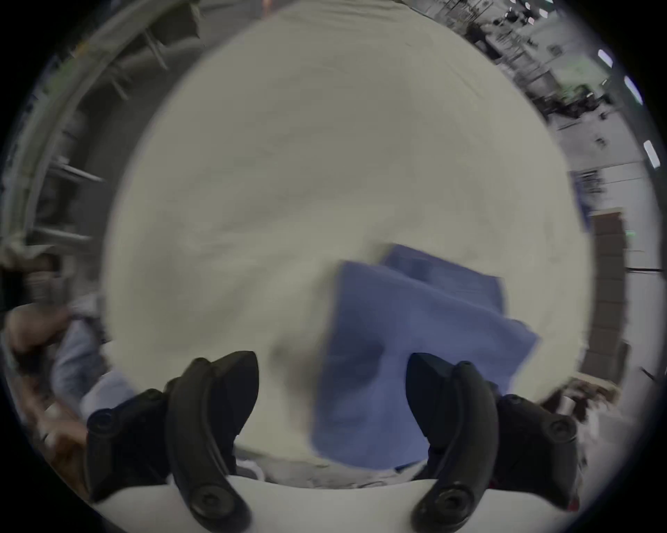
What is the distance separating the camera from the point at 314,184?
0.15m

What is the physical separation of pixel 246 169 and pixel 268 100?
0.287ft

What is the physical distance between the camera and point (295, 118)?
156 millimetres

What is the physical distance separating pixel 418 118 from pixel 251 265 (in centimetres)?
24.5

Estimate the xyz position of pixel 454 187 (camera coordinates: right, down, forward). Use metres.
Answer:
(0.132, -0.087, 0.178)

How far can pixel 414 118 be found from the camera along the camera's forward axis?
175 millimetres

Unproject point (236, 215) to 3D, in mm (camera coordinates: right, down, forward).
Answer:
(-77, -41, 141)

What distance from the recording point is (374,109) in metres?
0.17

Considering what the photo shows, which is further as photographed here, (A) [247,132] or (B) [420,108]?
(B) [420,108]

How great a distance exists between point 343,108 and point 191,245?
0.20 meters

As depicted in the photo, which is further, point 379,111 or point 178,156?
point 379,111

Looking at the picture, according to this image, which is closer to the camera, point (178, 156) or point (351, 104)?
point (178, 156)

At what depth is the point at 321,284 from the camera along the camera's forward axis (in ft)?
0.52

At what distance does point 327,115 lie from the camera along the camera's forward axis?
162 mm

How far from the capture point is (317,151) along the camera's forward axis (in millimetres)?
157

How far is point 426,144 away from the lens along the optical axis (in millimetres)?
175

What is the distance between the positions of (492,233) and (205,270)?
306 millimetres

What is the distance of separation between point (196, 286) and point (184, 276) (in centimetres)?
1.6

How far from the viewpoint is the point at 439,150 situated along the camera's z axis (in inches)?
7.02

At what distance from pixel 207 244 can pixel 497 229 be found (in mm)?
315

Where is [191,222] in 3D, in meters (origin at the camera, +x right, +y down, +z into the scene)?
(-0.119, -0.037, 0.135)
